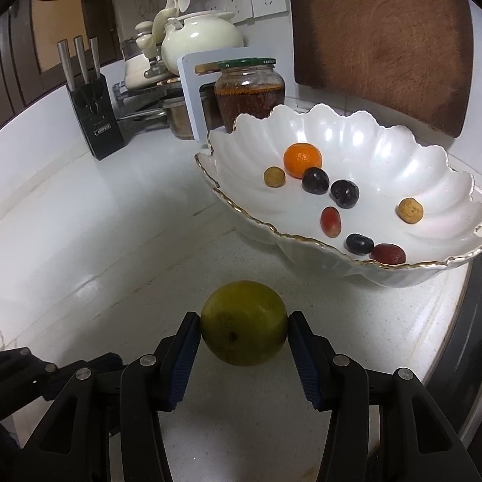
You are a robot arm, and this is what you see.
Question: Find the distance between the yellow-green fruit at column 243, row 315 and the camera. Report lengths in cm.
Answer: Roughly 10.7 centimeters.

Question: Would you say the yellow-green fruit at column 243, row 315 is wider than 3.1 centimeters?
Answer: yes

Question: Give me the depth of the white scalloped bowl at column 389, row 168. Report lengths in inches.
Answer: The camera is 9.4 inches from the white scalloped bowl at column 389, row 168.

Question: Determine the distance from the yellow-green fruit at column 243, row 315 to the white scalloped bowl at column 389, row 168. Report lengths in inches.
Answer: My estimate is 10.6 inches.

